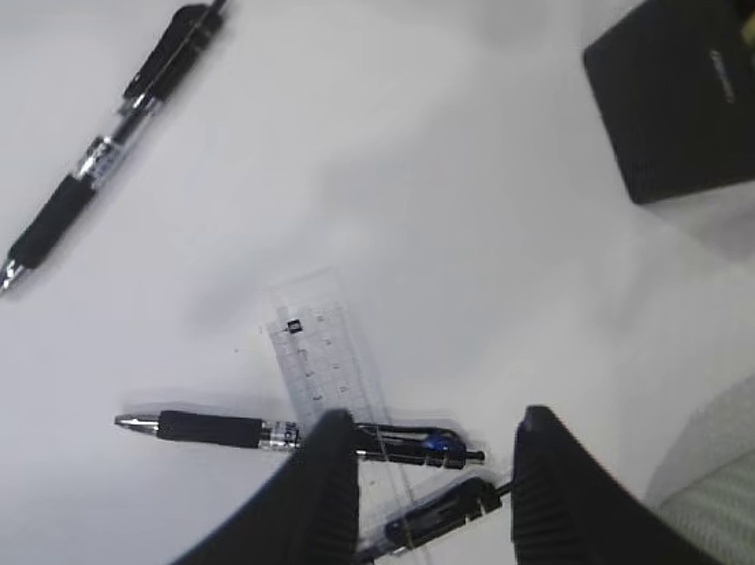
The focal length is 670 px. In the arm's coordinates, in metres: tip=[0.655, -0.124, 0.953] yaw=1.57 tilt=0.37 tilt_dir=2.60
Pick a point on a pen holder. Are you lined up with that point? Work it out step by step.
Pen holder: at (692, 120)
Where the gripper would land: (349, 305)
Error right in the picture ≈ 0.121 m
Error up in the picture ≈ 0.071 m
Picture right, in the arm's axes = (cos(yaw), sin(yaw)) = (cos(1.57), sin(1.57)) = (0.001, 1.000)
Picture up, in the arm's axes = (-sin(yaw), cos(yaw)) = (-1.000, 0.001)
Move = error right × picture right + error up × picture up = 0.121 × (0.001, 1.000) + 0.071 × (-1.000, 0.001) = (-0.071, 0.121) m
Goal = tip + move = (0.655, -0.124) + (-0.071, 0.121) = (0.584, -0.003) m
Length of the move = √((-0.071)² + 0.121²) = 0.140 m
Lined up (within 0.02 m)? 0.140 ≥ 0.02, so no
